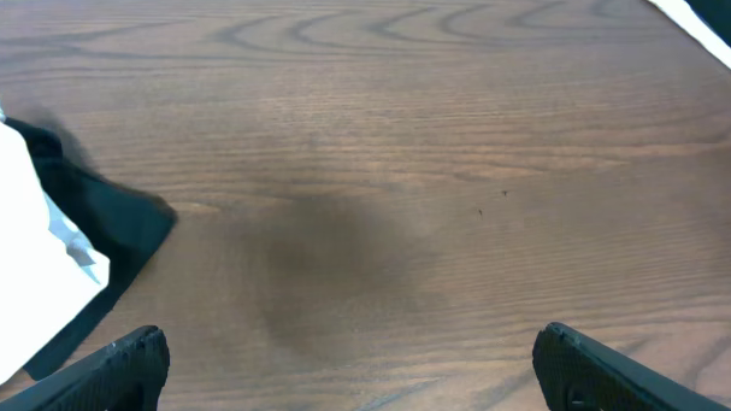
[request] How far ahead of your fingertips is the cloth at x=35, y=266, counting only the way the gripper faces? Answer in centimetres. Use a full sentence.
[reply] Along where the gripper points, the separation between its tips and the cloth at x=35, y=266 is 13.4 cm.
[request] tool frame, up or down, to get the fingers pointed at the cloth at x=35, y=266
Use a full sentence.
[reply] In the gripper's frame, the vertical direction toward the cloth at x=35, y=266 is down.
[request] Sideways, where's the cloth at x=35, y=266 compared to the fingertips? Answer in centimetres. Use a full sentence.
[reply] The off-center distance of the cloth at x=35, y=266 from the gripper centerline is 20.3 cm to the left.
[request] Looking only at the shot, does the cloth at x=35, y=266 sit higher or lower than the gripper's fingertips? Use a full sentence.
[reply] The cloth at x=35, y=266 is higher in the shot.
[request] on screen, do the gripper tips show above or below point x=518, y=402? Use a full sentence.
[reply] The gripper tips appear above point x=518, y=402 in the image.
